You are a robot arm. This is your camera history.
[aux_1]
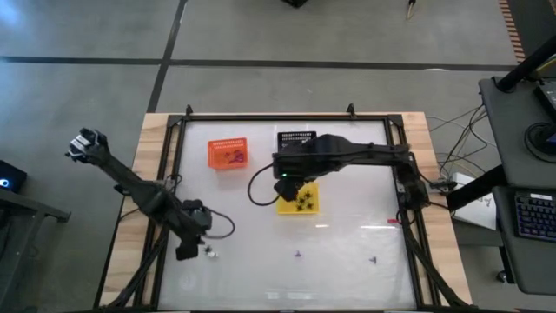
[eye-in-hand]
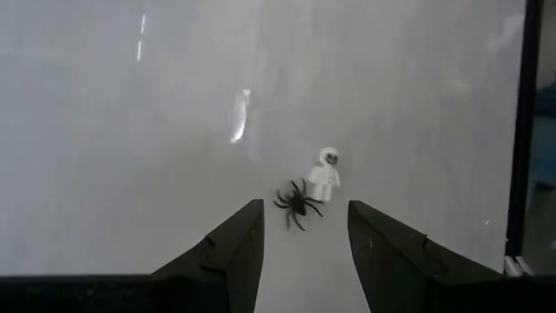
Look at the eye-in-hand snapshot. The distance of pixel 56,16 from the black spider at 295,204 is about 17.3 cm.
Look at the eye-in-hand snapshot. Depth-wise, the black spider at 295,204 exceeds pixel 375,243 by 11.5 cm.
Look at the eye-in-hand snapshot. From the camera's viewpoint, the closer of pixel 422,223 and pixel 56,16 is pixel 56,16.
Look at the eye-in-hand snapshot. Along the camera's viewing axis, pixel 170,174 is 17.7 cm out.
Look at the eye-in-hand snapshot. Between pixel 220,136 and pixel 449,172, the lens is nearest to pixel 220,136.
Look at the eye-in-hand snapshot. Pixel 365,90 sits 20.9 cm from the camera.
